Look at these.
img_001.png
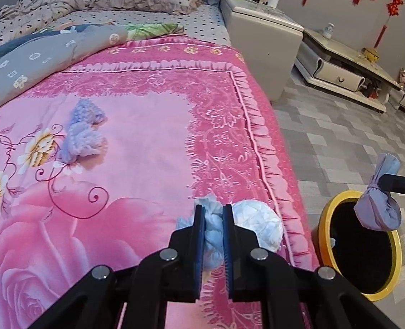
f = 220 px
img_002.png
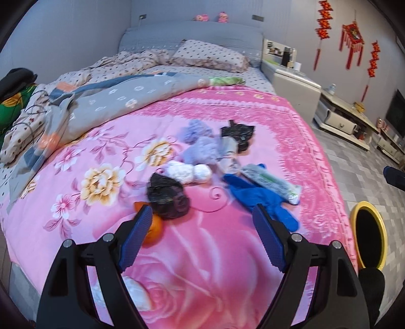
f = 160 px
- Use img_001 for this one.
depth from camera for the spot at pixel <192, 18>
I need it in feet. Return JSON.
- {"estimate_ft": 3.7}
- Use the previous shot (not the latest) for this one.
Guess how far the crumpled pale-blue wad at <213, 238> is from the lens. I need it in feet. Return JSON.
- {"estimate_ft": 0.4}
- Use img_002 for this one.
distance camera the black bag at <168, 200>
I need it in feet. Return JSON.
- {"estimate_ft": 0.7}
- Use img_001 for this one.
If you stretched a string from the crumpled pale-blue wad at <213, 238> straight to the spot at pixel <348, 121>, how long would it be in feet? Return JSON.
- {"estimate_ft": 6.5}
